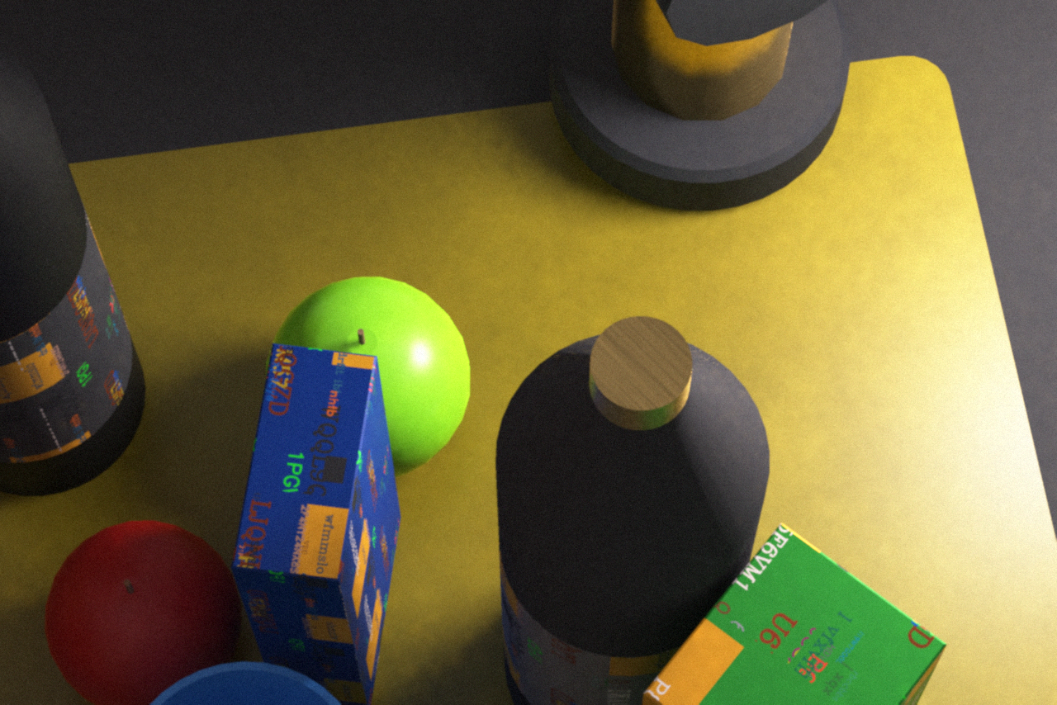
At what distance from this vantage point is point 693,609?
86.3 centimetres

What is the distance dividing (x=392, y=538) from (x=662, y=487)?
27.6 centimetres

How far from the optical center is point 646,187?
3.669 ft

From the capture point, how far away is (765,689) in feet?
2.735

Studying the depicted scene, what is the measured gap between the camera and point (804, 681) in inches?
32.86

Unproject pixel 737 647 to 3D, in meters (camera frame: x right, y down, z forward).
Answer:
(0.067, 0.094, 0.839)

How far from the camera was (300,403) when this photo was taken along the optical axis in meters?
0.913

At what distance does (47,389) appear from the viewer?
0.993 meters

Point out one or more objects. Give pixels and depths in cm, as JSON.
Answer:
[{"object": "bottle", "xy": [621, 510], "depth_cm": 80.4}]

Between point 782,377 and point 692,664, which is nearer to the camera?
point 692,664

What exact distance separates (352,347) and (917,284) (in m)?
0.254

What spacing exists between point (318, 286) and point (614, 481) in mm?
350

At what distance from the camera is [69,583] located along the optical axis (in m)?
1.004

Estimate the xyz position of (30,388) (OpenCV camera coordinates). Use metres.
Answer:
(-0.187, 0.013, 0.984)

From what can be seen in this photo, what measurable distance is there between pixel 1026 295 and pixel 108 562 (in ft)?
1.325

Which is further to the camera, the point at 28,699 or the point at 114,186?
the point at 114,186

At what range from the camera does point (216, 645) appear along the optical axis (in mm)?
1007

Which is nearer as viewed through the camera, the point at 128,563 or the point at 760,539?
the point at 128,563
